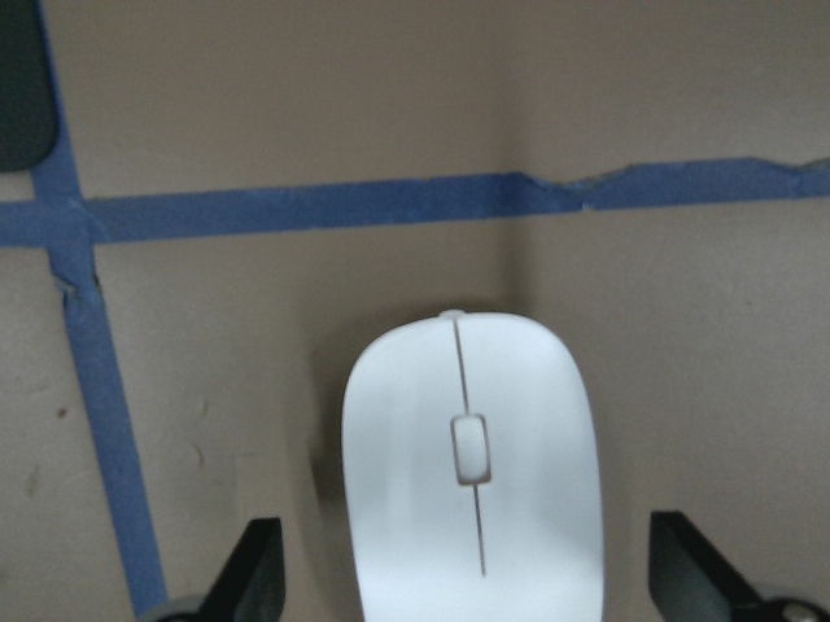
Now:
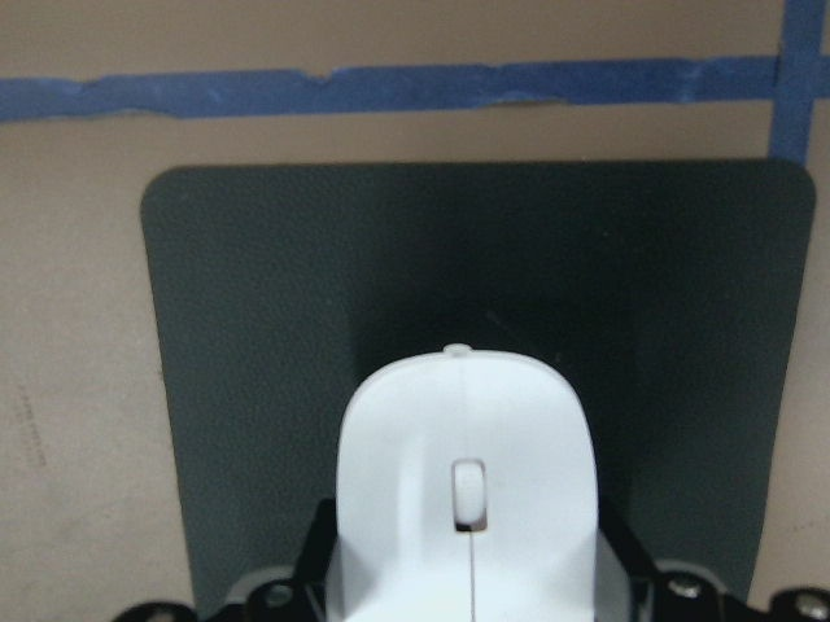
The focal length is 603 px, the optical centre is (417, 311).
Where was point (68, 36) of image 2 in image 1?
out of view
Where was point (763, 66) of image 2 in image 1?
out of view
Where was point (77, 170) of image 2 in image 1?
out of view
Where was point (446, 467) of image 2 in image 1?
moved
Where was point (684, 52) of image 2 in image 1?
out of view
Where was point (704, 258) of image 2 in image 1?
out of view
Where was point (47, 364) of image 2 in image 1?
out of view
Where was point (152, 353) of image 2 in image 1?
out of view
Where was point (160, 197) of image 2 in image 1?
out of view
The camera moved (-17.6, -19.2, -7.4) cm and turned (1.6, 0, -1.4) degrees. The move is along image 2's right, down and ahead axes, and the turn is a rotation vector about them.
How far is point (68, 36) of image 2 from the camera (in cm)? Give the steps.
Match in image 1: out of view, so can't triangulate
Depth by eye: about 13.2 cm
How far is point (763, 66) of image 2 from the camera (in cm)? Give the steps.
Match in image 1: out of view, so can't triangulate
Depth by eye: about 14.0 cm
